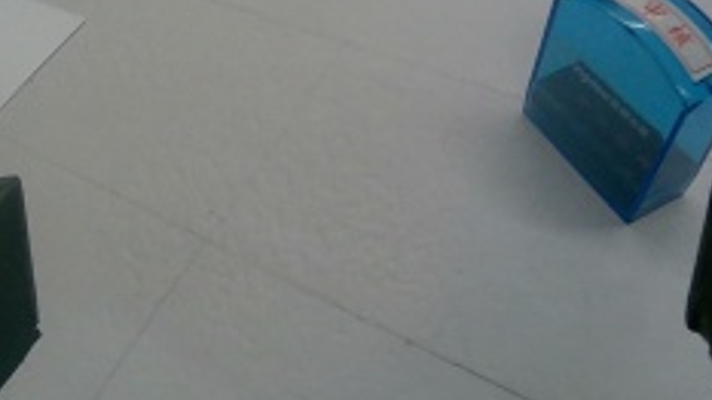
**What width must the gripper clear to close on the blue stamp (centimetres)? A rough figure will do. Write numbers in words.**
Six centimetres.

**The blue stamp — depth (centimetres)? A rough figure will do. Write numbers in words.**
Sixteen centimetres.

